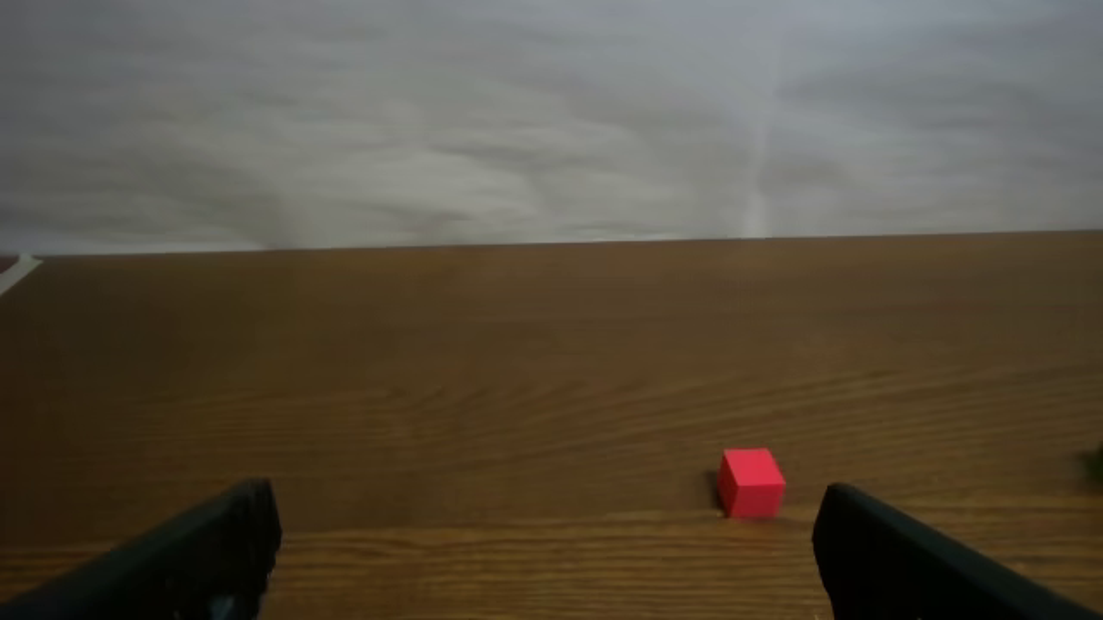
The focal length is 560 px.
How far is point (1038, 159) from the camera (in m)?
0.622
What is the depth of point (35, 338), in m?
0.485
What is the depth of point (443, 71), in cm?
55.9
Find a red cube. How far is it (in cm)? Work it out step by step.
Pixel: (752, 483)
Edges: (752, 450), (752, 517)
Size in the image = 517 - 450 = 67 px
Actual size: about 3.6 cm
Distance = focal length * actual size / size in the image = 560 * 3.6 / 67 = 30.1 cm
